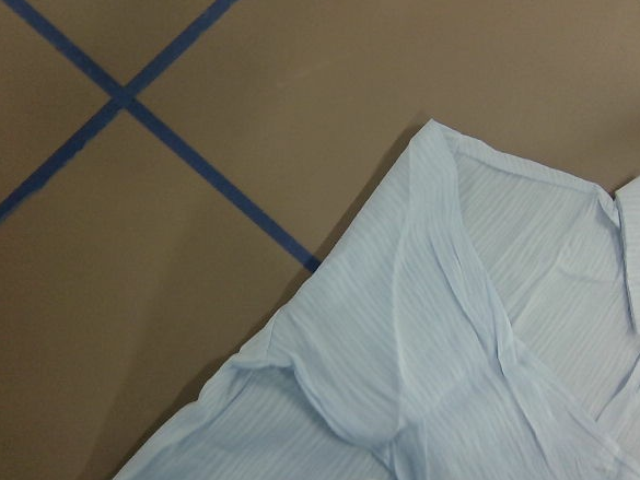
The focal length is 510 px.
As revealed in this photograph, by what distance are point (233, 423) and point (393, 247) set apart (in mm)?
164

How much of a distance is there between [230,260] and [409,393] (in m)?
0.158

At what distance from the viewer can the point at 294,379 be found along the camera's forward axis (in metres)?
0.338

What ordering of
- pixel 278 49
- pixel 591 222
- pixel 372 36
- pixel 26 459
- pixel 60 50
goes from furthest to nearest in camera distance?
1. pixel 591 222
2. pixel 372 36
3. pixel 278 49
4. pixel 60 50
5. pixel 26 459

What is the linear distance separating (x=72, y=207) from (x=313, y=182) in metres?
0.155

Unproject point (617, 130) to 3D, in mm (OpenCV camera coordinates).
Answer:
(266, -98, 451)

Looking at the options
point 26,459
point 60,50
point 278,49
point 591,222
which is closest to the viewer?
point 26,459

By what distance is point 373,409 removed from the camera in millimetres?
350

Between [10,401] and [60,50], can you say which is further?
[60,50]

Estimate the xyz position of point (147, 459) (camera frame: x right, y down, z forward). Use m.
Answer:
(-0.105, 0.134, 0.310)

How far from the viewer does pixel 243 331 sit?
33.6 cm

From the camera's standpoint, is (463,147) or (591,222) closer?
(463,147)

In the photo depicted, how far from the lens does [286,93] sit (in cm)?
36.3

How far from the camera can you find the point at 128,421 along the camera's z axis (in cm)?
30.9

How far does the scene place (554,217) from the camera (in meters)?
0.419

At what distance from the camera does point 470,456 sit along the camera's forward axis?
1.214 ft

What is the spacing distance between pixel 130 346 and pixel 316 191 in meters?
0.159

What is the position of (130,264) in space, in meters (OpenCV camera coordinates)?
(-0.118, 0.015, 0.320)

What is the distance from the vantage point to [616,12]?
1.531 feet

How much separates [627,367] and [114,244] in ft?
1.364

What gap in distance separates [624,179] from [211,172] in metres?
0.358

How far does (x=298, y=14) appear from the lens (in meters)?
0.373

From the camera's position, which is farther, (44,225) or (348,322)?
(348,322)
